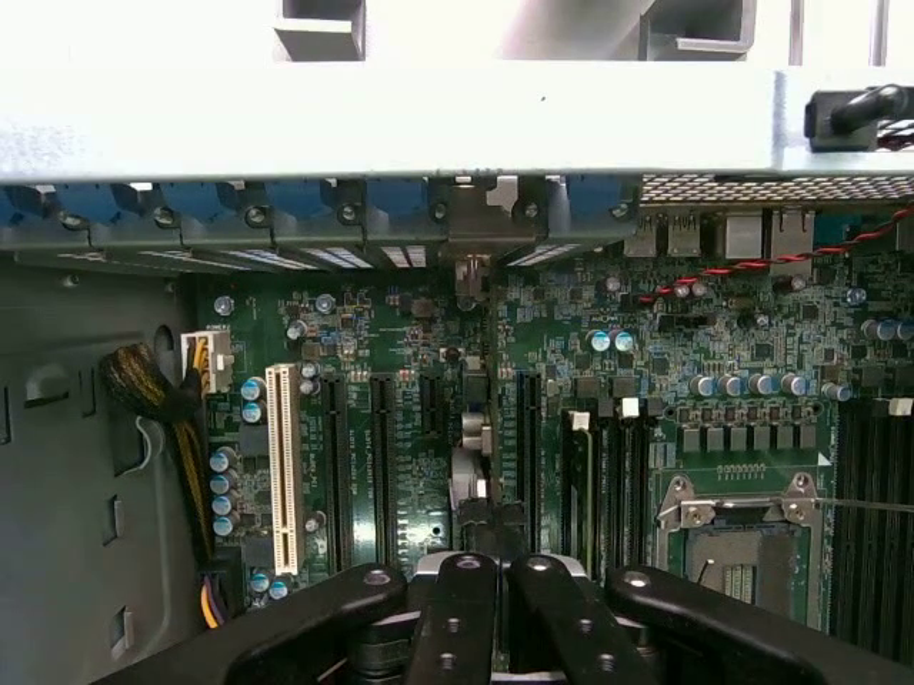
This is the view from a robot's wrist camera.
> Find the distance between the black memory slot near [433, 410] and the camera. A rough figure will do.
About 0.23 m.
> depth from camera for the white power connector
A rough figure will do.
About 0.21 m.
